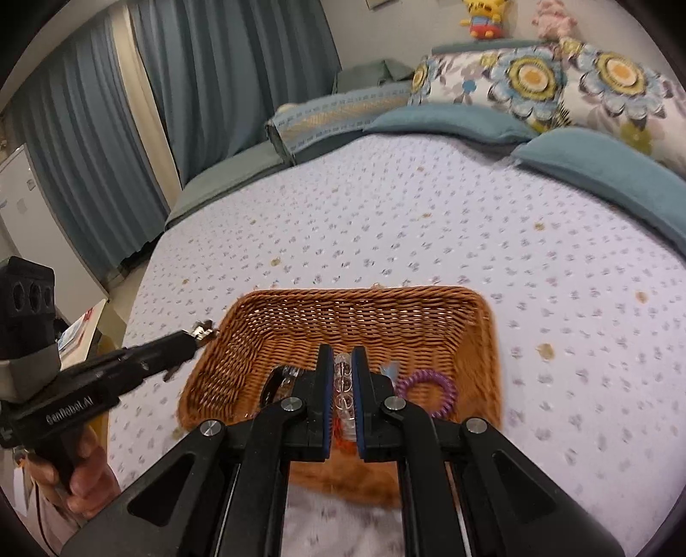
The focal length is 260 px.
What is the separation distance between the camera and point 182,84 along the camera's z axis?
128.9cm

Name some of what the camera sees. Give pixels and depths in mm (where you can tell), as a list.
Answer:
- brown wicker basket (485, 339): 190 mm
- purple coil hair tie (427, 392)
- clear bead bracelet (344, 386)

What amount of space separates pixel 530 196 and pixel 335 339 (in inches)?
18.46

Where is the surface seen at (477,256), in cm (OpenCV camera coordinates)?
(20.0, -4.2, 35.0)

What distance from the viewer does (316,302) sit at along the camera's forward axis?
0.956 ft

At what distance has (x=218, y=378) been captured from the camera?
0.260 metres

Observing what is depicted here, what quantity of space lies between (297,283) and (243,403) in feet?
0.671

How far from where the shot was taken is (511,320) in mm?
253

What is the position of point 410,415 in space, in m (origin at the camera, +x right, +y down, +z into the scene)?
(0.022, 0.042, 0.076)

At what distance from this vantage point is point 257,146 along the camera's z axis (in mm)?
1752

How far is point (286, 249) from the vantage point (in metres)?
0.488

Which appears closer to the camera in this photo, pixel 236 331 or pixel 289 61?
pixel 236 331

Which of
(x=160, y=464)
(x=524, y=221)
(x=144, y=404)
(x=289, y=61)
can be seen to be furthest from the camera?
(x=289, y=61)

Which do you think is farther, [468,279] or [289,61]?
[289,61]

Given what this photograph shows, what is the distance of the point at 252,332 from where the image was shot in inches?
12.49

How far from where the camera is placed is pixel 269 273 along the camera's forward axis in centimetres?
44.8

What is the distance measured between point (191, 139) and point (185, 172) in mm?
281

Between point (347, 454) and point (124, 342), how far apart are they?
512 millimetres
